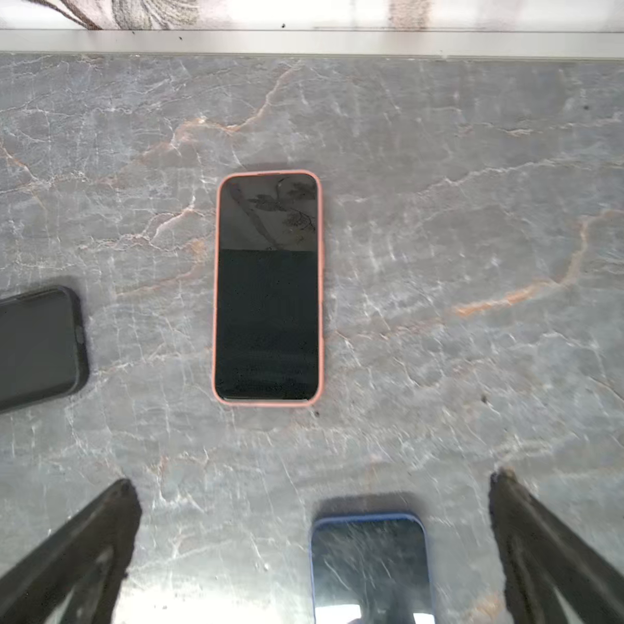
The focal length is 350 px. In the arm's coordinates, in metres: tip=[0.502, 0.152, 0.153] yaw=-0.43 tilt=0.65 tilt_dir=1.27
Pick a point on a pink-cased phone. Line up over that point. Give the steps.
Pink-cased phone: at (255, 404)
Spot straight below the gripper: (328, 420)
Error right in the image: about -0.048 m
Error up in the image: about 0.011 m
Image right, in the arm's axes = (cos(yaw), sin(yaw)) = (cos(-0.43), sin(-0.43)) = (0.909, -0.417)
Image up, in the arm's axes = (-sin(yaw), cos(yaw)) = (0.417, 0.909)
Move = error right * image right + error up * image up = -0.048 * (0.909, -0.417) + 0.011 * (0.417, 0.909) = (-0.039, 0.030) m
Goal = tip + move = (0.502, 0.152) + (-0.039, 0.030) = (0.463, 0.182) m
Length of the move = sqrt((-0.039)^2 + 0.030^2) = 0.049 m
Lined up before the move (within 0.02 m)? 0.049 >= 0.02, so no
